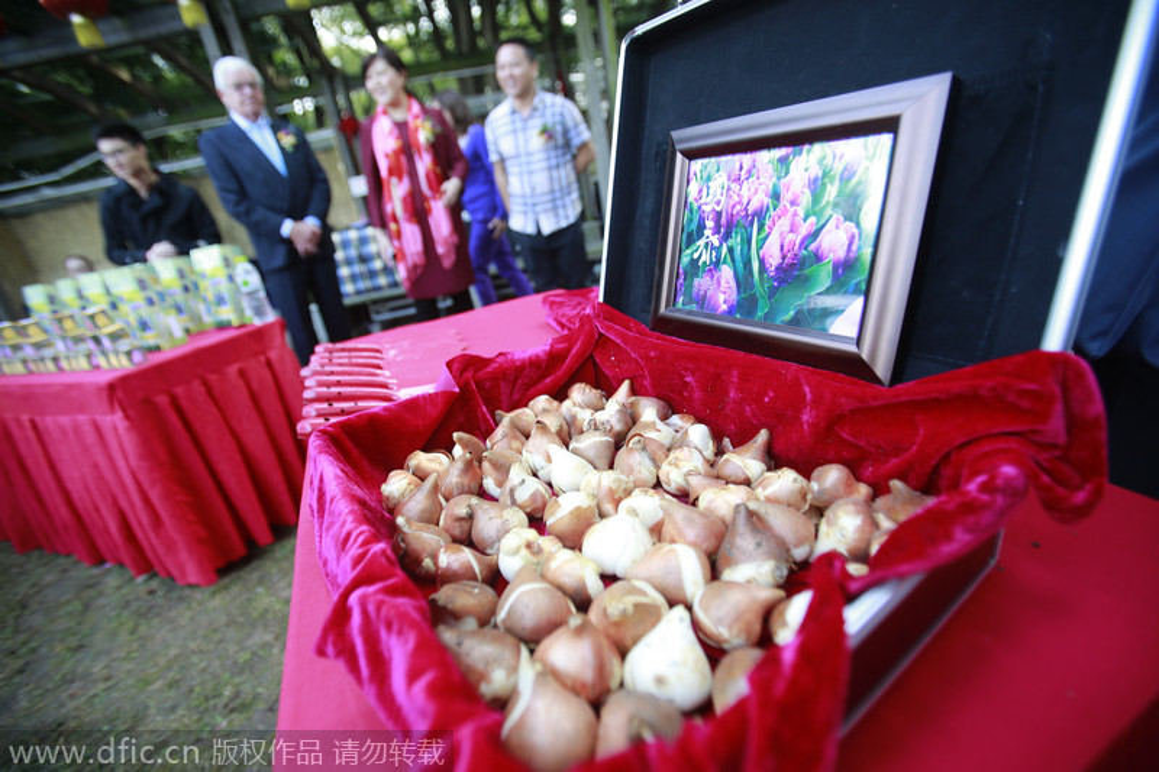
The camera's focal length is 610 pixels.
Seen from the camera, the elderly man in dark suit @ [277, 204] lies at a depth of 2.5 m.
The estimated depth of the woman in red dress from the camera is 2.7 m.
Checking the red scarf against the blue trousers @ [496, 258], the one with less depth is the red scarf.
Of the spot at pixel [160, 286] and the spot at pixel [536, 149], the one in front from the camera's view is the spot at pixel [160, 286].
The woman in red dress @ [415, 190] and the blue trousers @ [496, 258] are 0.9 m apart.
The distance between the lens and the spot at pixel [1126, 228] is 1.3 m.
Measured from the camera, the spot at pixel [257, 607] is 2.1 m away.
